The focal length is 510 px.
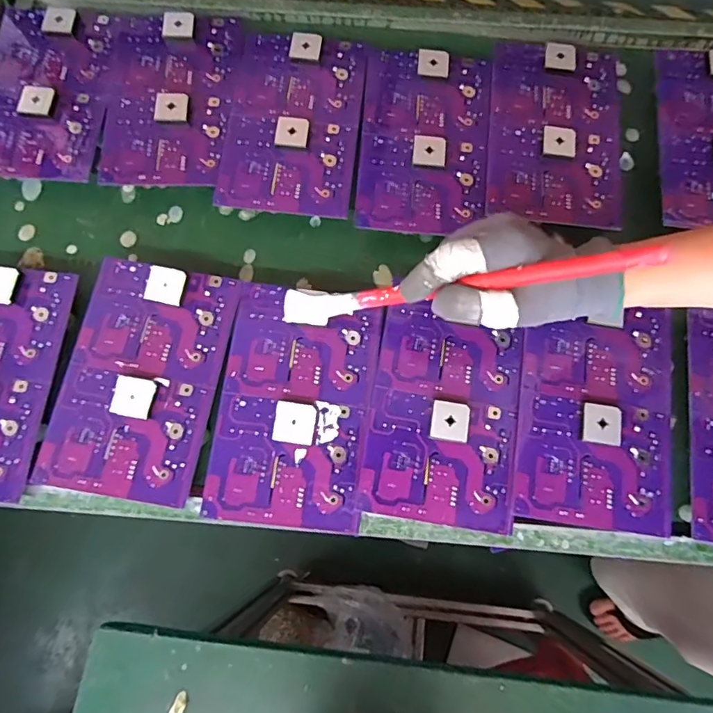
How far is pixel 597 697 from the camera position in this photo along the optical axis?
0.422 metres

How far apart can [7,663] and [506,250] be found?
1.440 metres

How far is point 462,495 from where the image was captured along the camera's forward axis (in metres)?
0.410

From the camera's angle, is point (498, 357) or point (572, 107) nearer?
point (498, 357)

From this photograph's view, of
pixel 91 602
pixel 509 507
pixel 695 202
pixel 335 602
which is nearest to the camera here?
pixel 509 507

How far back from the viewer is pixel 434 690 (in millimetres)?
435

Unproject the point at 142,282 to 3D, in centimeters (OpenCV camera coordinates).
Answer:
(-19.2, -6.8, 46.2)

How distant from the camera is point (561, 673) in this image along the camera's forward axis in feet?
3.498

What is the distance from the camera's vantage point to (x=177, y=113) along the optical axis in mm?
491

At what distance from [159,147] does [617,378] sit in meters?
0.471

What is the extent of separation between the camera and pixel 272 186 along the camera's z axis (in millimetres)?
476

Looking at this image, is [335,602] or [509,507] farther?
[335,602]

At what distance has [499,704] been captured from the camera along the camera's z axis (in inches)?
16.89

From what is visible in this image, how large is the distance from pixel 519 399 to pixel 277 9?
0.488m

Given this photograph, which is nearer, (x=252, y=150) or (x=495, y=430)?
(x=495, y=430)

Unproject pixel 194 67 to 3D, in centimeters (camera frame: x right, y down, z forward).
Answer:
(-16.5, -29.5, 50.9)

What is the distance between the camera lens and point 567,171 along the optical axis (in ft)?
1.515

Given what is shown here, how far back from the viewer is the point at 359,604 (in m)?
1.030

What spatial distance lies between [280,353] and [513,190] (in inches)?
10.32

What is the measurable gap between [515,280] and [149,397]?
0.310m

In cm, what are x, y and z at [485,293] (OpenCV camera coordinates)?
(8.8, -4.3, 33.8)

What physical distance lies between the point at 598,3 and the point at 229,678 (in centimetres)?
207.7

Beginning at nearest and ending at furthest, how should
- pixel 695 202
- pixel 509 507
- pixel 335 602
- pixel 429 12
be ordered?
1. pixel 509 507
2. pixel 695 202
3. pixel 429 12
4. pixel 335 602
